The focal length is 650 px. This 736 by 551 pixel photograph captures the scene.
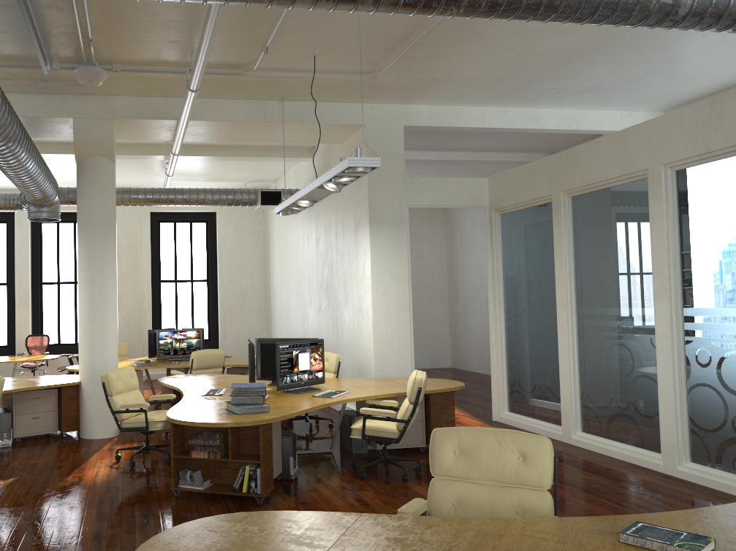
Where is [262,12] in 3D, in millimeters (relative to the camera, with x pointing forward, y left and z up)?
(6013, 985, 2469)

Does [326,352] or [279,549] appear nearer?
[279,549]

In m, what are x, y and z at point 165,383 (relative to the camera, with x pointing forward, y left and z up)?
(7.74, 2.49, -1.35)

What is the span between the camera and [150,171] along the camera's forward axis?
41.2ft

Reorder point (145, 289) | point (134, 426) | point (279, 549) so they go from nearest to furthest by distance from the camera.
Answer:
point (279, 549), point (134, 426), point (145, 289)

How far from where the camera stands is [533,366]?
29.2ft

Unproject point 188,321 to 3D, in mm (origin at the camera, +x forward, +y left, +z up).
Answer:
(22403, 6351, -1649)

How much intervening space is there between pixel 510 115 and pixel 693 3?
5.54 m

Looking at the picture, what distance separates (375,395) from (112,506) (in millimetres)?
2835

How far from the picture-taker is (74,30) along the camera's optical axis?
593 cm

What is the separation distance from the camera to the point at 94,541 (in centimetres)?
441

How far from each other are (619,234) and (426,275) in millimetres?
9524

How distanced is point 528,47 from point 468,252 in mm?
8834

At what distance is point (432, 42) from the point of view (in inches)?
282

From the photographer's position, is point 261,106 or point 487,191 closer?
point 261,106

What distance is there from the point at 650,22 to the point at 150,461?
19.4 ft

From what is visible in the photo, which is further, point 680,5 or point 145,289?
point 145,289

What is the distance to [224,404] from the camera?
20.0 feet

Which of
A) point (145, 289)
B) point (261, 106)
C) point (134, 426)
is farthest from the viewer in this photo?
point (145, 289)

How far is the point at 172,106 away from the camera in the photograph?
8.15 metres

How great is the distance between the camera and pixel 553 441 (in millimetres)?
8230

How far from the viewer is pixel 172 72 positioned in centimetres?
718

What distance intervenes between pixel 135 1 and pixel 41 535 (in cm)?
455
